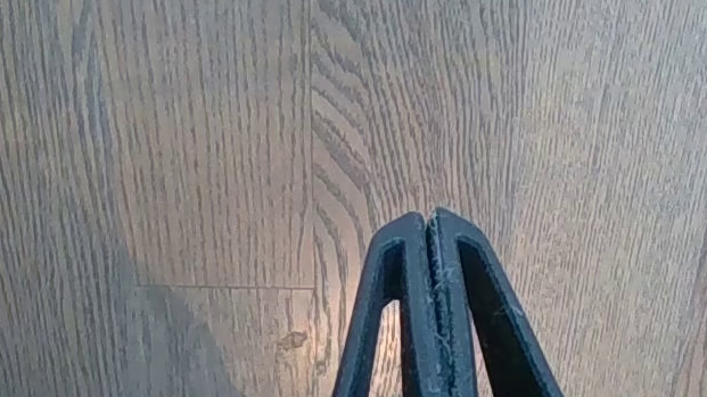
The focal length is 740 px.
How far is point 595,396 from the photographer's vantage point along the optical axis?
498 millimetres

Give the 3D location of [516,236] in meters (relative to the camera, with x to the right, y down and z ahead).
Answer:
(0.104, 0.025, 0.466)

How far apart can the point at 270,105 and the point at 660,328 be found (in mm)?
294

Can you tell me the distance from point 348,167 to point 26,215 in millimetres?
213

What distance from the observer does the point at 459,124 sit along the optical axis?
1.465 ft

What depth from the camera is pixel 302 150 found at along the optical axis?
45.8cm

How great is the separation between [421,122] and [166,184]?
6.49 inches

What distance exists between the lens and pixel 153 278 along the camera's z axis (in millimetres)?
491

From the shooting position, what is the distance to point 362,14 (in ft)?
1.41

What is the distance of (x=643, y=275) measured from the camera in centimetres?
47.0

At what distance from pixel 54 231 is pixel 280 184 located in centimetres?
15.4

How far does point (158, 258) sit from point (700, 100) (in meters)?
0.35

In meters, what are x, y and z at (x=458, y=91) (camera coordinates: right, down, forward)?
(0.062, -0.062, 0.441)

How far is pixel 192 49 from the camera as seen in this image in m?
0.44

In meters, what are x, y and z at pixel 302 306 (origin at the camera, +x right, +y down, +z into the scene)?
(-0.034, 0.074, 0.491)

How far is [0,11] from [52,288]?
0.18m

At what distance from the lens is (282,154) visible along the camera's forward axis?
46.0 centimetres

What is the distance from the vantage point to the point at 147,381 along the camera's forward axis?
20.36 inches
